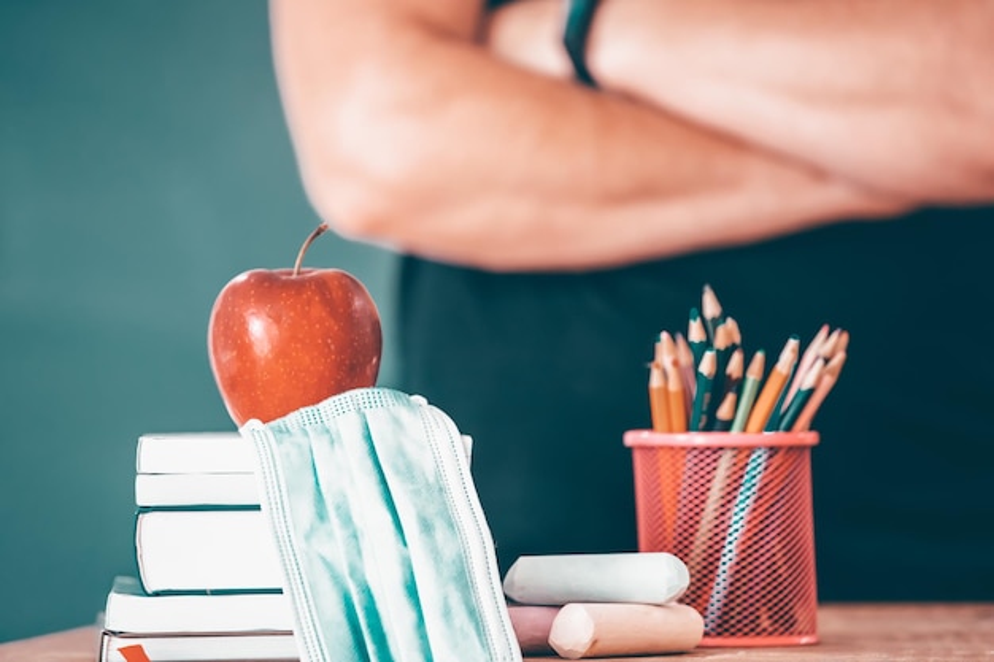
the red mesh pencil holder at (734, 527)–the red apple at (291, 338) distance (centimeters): 22
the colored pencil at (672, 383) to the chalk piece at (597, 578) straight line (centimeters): 11
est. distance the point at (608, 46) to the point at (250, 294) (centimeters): 23
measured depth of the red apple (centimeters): 88
